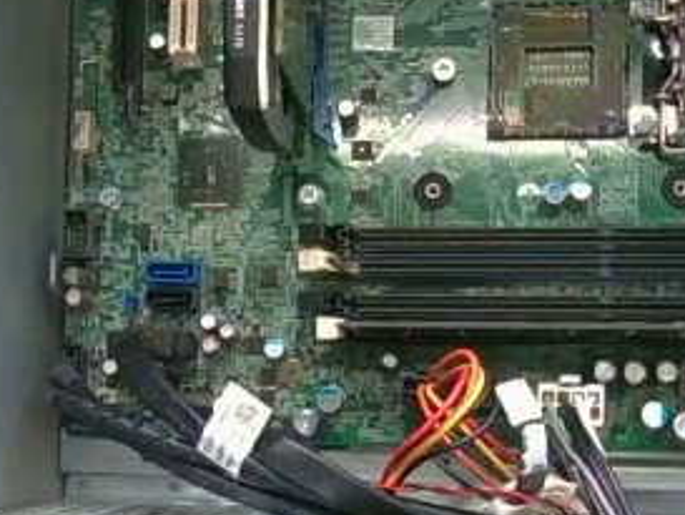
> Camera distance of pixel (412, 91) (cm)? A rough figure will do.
33
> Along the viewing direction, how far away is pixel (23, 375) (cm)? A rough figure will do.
29
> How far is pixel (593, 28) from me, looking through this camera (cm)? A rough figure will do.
32
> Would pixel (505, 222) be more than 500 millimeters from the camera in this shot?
nope
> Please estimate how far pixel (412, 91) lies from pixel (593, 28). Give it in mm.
58
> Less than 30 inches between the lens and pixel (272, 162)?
yep
